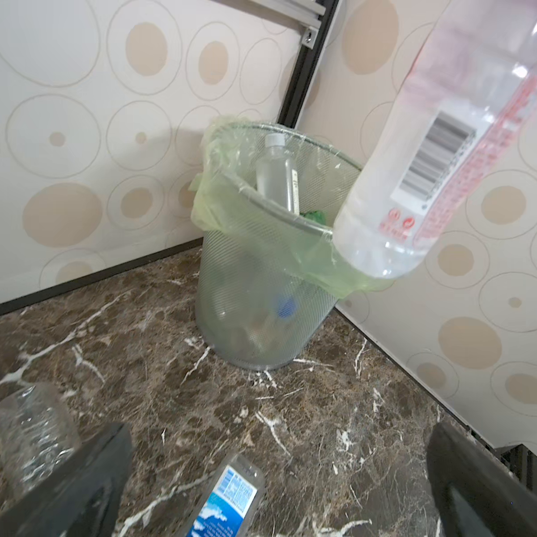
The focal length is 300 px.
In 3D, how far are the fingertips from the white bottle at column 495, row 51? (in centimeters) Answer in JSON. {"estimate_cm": 16.1}
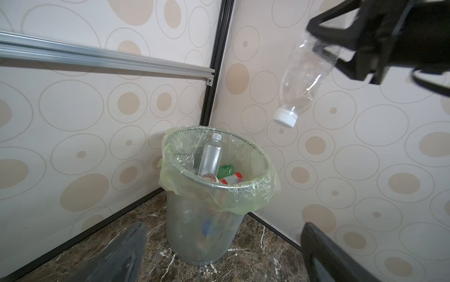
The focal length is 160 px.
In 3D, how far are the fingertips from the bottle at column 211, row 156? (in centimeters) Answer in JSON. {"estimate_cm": 37.9}
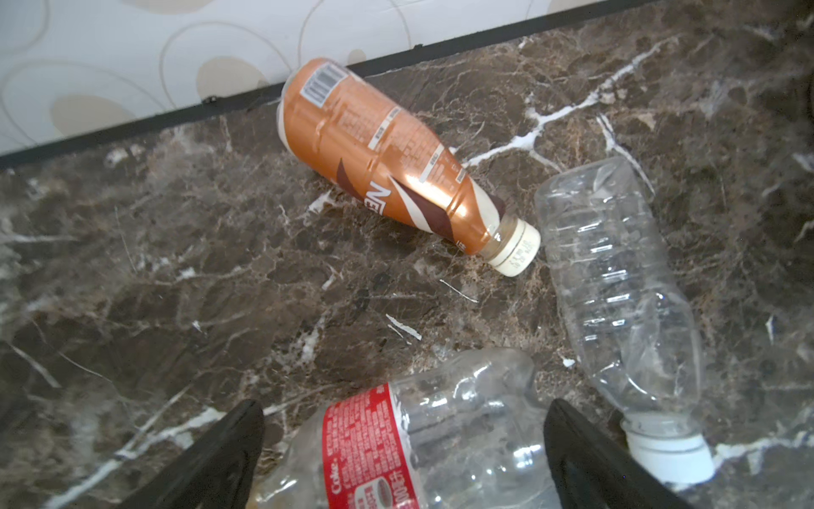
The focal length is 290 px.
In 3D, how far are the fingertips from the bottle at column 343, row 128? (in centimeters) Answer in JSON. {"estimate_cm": 13.0}
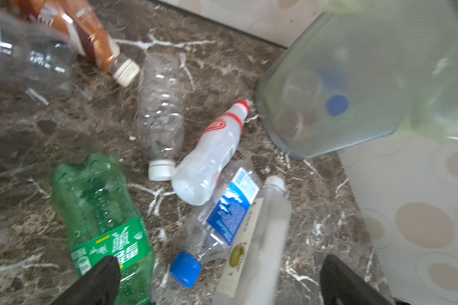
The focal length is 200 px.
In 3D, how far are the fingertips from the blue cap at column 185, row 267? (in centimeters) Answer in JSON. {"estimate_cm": 13.6}
